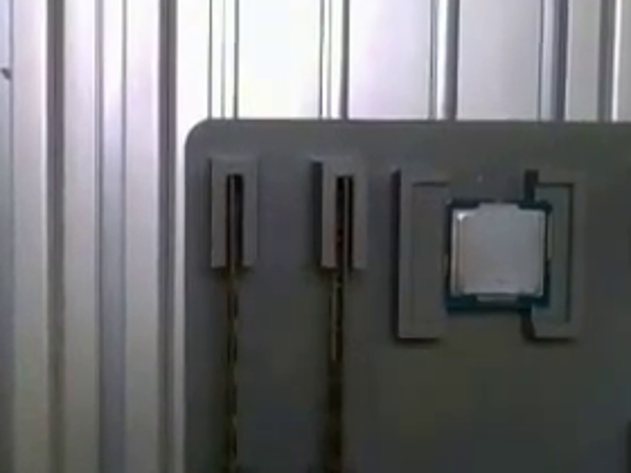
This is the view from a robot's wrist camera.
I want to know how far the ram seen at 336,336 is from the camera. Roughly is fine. 31 cm.
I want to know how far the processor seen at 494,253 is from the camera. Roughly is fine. 30 cm.
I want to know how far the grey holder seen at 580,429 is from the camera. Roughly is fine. 32 cm.
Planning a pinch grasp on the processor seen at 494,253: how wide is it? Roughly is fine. 3 cm.
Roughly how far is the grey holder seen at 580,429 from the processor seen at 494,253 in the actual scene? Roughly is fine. 7 cm.
